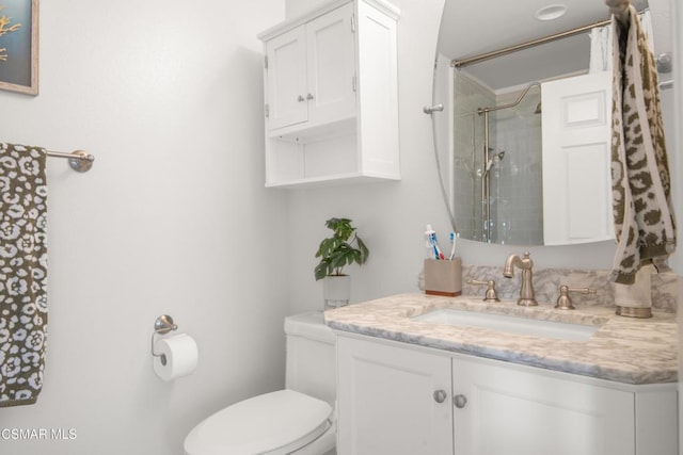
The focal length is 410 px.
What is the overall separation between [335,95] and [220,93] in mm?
570

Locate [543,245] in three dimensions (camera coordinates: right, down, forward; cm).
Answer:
(61, 6, 124)

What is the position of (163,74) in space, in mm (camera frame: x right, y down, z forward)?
(-691, -597, 1592)

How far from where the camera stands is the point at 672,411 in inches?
26.2

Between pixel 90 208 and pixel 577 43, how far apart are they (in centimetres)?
162

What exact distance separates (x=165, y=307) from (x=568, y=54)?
1608mm

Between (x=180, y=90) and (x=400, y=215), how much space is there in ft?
3.31

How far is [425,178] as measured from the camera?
1521 mm

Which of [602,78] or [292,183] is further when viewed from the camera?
[292,183]

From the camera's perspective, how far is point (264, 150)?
194 cm

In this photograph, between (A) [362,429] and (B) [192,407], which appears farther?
(B) [192,407]

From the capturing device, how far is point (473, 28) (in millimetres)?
1362

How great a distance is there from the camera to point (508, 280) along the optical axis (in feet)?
4.27

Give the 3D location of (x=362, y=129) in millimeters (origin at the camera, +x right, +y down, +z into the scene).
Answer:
(73, -344, 1435)

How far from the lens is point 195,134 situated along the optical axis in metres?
1.68

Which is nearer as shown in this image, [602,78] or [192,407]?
[602,78]

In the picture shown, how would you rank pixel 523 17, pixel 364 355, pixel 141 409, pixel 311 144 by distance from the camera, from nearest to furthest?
pixel 364 355 < pixel 523 17 < pixel 141 409 < pixel 311 144

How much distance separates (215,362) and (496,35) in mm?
1622

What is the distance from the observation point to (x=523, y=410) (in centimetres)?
79

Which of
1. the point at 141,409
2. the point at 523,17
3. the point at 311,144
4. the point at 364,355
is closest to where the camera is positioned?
the point at 364,355

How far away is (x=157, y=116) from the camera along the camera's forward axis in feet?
5.15

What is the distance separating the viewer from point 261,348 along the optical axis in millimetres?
1898

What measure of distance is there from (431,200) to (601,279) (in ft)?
1.93
